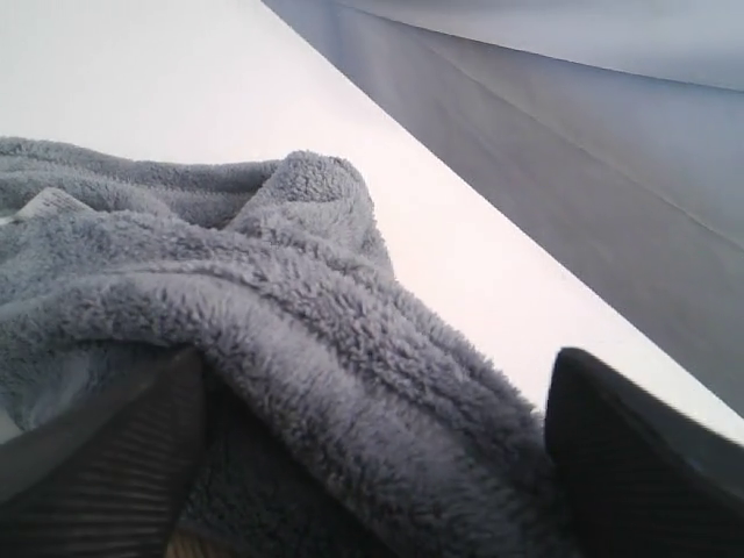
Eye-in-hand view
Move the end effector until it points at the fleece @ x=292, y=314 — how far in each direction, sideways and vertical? 0.02 m left and 0.01 m up should do it.
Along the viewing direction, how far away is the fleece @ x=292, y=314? About 0.13 m from the camera.
